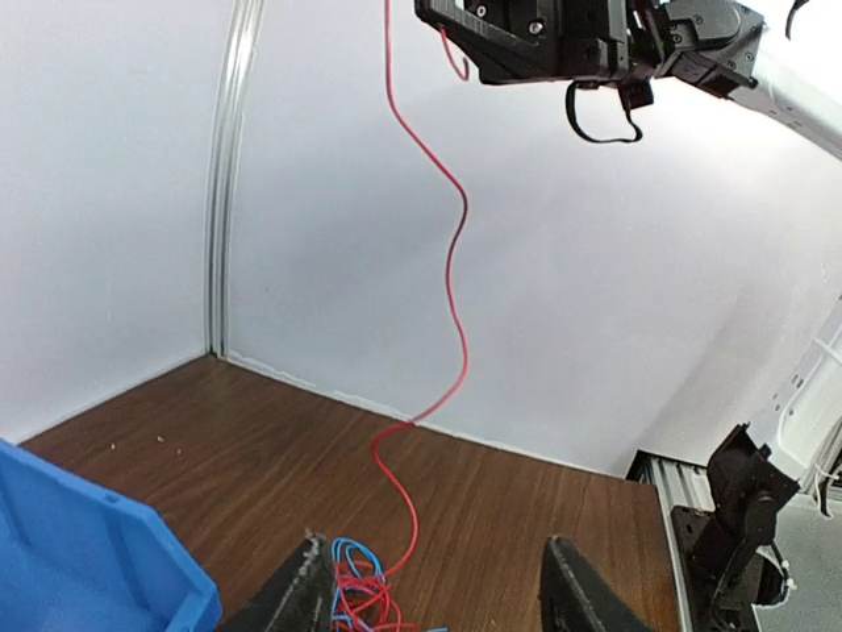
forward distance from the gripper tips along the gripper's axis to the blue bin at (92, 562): 0.073 m
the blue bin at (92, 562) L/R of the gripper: left
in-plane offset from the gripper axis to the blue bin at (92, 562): 0.253 m to the left / 0.165 m down
